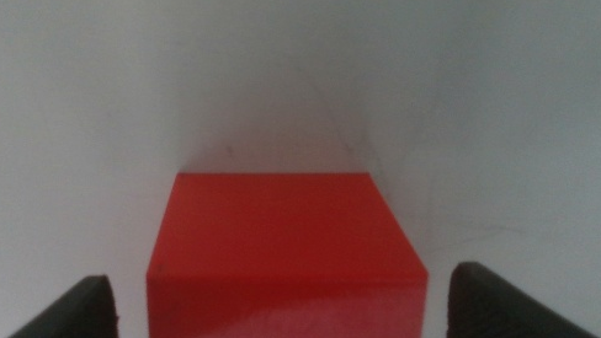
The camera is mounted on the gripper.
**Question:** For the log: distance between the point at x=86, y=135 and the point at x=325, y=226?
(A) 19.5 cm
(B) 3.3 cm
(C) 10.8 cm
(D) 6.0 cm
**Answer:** D

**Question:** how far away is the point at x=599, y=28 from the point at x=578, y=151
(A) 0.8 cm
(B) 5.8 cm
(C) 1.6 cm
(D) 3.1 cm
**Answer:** D

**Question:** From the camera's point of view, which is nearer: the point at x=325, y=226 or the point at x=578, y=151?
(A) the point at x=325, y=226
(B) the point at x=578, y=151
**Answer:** A

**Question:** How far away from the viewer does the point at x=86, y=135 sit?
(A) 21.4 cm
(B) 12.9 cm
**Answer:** B

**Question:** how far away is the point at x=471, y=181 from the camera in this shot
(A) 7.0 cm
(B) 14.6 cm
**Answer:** B

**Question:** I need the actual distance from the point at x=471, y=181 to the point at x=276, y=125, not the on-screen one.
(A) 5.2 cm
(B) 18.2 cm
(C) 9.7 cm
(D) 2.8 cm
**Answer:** A

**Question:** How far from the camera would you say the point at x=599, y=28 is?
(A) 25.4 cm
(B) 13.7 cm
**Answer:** B

